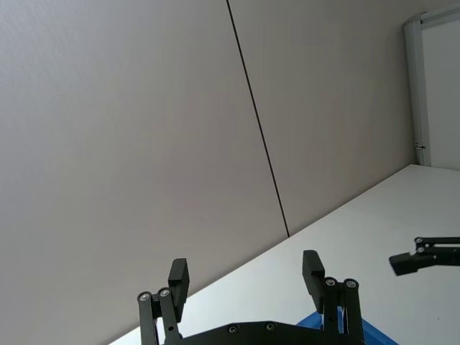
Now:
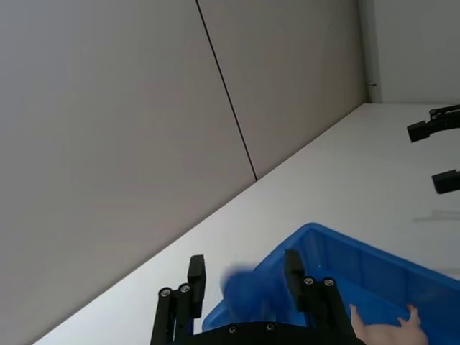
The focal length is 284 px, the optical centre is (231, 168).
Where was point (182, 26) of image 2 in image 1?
[228, 88]
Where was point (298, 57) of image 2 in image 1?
[341, 117]
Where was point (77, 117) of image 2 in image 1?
[126, 165]
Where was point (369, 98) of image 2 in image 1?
[416, 160]
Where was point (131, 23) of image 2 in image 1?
[183, 85]
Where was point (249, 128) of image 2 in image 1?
[286, 183]
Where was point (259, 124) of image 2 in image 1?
[295, 180]
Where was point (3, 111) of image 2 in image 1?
[66, 158]
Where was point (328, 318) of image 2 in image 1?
on the gripper
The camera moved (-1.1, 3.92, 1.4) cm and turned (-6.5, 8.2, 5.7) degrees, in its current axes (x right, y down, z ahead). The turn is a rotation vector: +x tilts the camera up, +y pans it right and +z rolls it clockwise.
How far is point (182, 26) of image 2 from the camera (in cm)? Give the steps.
Same point in image 1: (228, 88)
Lens distortion: small
Without the rotation = (228, 88) rotated by (6.5, -8.2, -5.7) degrees = (176, 53)
Disparity in y = 53 - 26 = 27 px
Pixels from centre = 53 - 168 = -115 px
Depth = (focal length × move down - pixels from centre × move ahead) / disparity = (284 × 3.92 - (-115) × 1.4) / 27 = (1113.28 - (-161)) / 27 = 1274.28 / 27 = 47.2 cm
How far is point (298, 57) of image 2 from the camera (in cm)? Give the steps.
Same point in image 1: (341, 117)
Lens distortion: small
Without the rotation = (341, 117) rotated by (6.5, -8.2, -5.7) degrees = (292, 77)
Disparity in y = 77 - 57 = 20 px
Pixels from centre = 77 - 168 = -91 px
Depth = (focal length × move down - pixels from centre × move ahead) / disparity = (284 × 3.92 - (-91) × 1.4) / 20 = (1113.28 - (-127.4)) / 20 = 1240.68 / 20 = 62.0 cm
